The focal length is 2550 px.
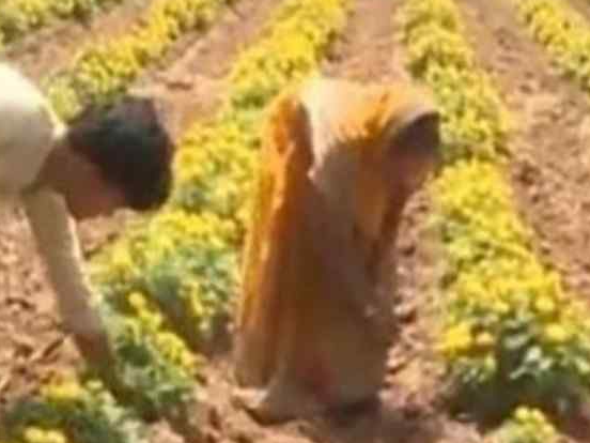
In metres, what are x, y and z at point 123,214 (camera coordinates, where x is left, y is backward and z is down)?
(0.75, -11.16, -0.03)

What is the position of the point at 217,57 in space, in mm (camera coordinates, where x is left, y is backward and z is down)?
(620, -20421, -1312)

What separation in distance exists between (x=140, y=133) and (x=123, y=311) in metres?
2.66

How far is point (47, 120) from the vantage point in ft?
18.7

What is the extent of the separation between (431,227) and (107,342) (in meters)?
4.68

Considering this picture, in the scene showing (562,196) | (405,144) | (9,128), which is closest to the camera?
(9,128)

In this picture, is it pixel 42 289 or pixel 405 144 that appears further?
pixel 42 289

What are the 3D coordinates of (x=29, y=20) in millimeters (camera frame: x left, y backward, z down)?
(2197, -21128, -1658)

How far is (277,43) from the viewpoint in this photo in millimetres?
18926

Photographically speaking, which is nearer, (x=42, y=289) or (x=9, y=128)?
(x=9, y=128)

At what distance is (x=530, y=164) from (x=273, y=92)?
63.2 inches

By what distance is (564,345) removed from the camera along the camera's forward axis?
27.2ft

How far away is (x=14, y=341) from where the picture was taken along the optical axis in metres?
8.92

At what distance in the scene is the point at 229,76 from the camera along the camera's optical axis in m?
17.8

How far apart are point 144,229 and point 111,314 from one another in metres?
2.18

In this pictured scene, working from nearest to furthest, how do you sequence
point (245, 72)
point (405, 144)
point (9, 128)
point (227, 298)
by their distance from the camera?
point (9, 128) → point (405, 144) → point (227, 298) → point (245, 72)

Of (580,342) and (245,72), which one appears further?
(245,72)

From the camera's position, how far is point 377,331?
815 centimetres

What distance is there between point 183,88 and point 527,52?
542 centimetres

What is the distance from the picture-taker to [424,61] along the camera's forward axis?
18.5 metres

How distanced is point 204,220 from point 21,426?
3.16m

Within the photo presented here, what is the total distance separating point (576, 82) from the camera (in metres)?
19.0

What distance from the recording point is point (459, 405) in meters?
8.37
